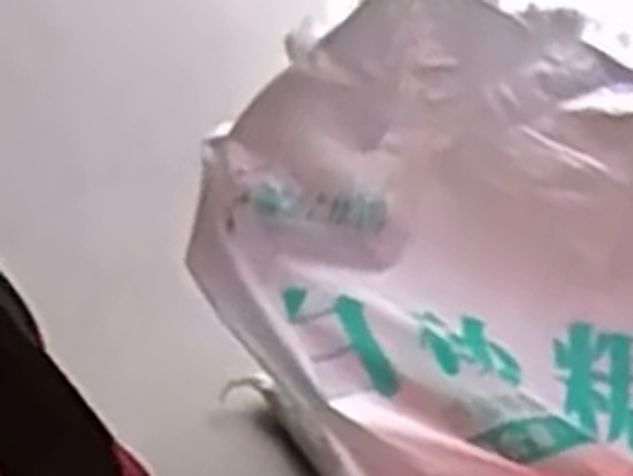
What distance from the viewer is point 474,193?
85.4 centimetres

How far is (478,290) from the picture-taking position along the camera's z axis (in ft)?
2.853

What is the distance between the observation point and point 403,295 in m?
0.902

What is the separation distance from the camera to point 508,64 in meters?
0.868

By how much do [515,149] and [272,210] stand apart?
15.7 centimetres

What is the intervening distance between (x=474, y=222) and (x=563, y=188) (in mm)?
53

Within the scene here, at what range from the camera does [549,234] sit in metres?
0.861

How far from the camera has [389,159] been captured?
0.884 m

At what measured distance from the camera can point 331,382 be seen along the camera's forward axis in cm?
93.5

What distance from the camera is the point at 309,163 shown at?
0.950 metres

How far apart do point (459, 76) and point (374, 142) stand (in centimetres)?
6.2

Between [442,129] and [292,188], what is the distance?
130mm

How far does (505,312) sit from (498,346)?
2.4cm

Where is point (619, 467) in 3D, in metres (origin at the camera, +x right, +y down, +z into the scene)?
(0.172, 0.130, 0.901)

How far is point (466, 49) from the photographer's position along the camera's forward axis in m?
0.872

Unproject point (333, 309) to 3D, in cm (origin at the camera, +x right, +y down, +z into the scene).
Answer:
(1.0, 4.1, 92.5)

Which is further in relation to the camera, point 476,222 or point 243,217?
point 243,217

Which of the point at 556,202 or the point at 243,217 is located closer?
the point at 556,202

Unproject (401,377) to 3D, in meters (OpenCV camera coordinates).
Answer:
(0.049, 0.080, 0.921)

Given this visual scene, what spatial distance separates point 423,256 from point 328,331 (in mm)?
82
